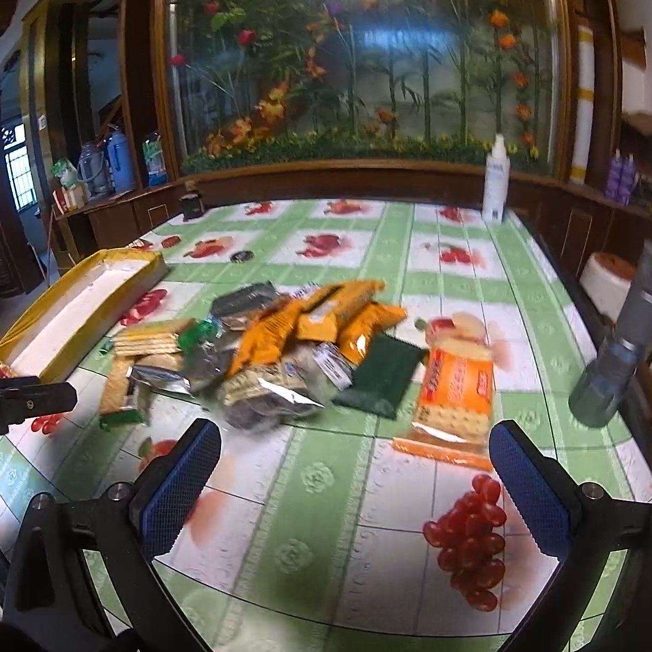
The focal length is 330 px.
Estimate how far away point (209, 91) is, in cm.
111.2
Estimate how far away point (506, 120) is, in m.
1.055
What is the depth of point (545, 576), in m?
0.128
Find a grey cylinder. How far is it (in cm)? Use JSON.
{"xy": [620, 345], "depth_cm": 17.5}
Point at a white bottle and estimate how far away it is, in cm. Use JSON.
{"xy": [496, 181], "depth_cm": 51.2}
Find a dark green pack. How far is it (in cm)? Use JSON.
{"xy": [382, 374], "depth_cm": 26.5}
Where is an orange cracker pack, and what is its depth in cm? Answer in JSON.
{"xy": [456, 393], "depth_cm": 23.0}
